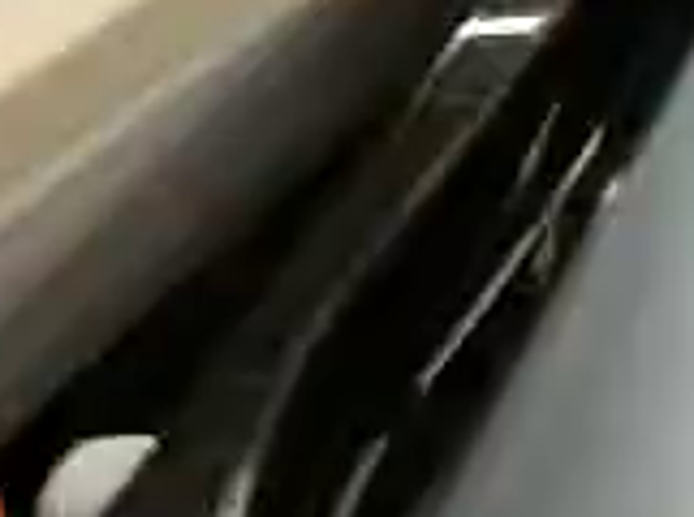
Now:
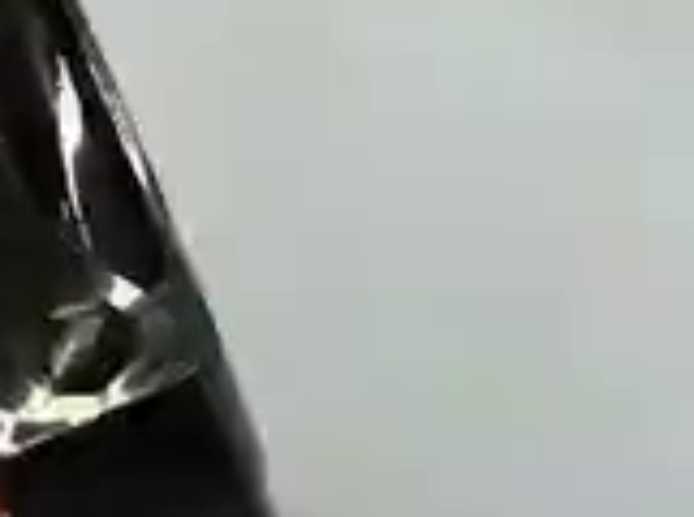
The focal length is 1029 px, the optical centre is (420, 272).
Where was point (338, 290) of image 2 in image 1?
out of view
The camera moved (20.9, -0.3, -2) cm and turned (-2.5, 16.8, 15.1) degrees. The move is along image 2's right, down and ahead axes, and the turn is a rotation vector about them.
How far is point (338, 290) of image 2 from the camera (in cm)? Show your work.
Match in image 1: out of view, so can't triangulate
Depth ≈ 116.5 cm
